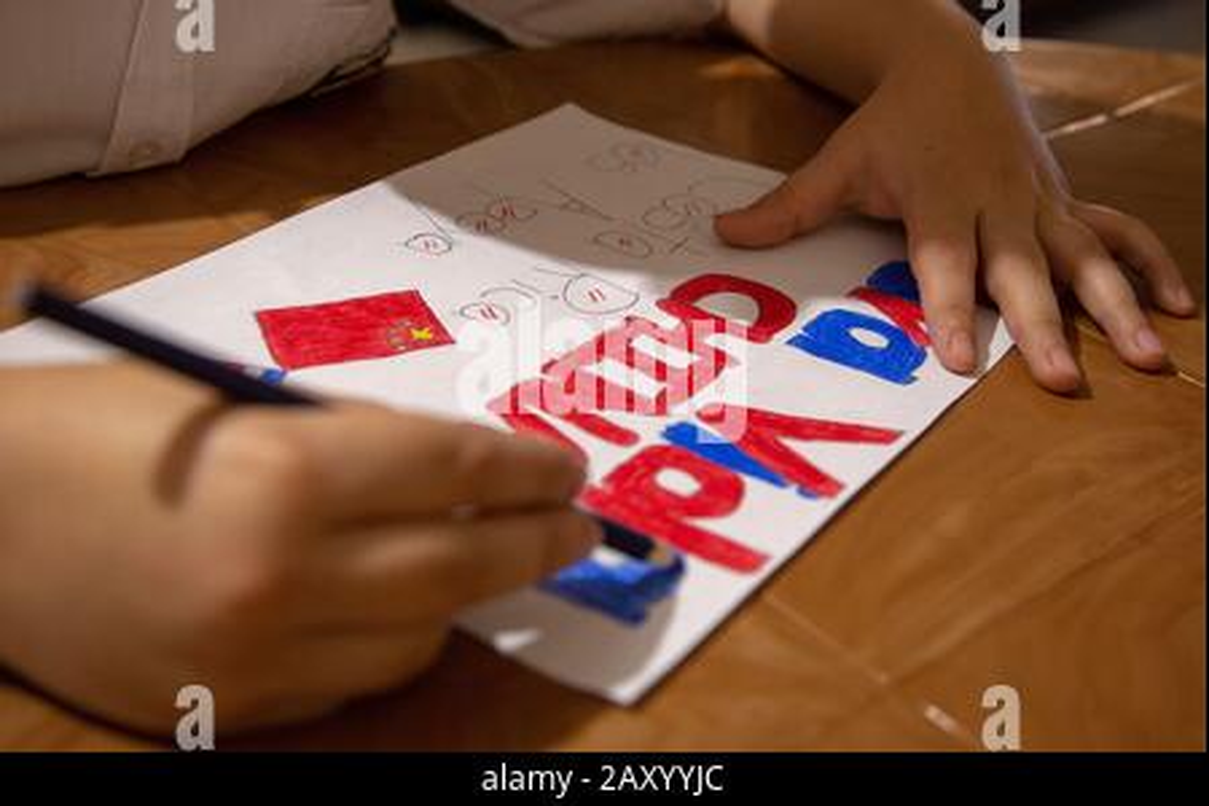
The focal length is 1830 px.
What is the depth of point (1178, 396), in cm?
51.2
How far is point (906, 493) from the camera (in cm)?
46.7
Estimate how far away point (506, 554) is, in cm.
40.3
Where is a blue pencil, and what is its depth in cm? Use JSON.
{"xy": [221, 377], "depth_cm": 39.2}
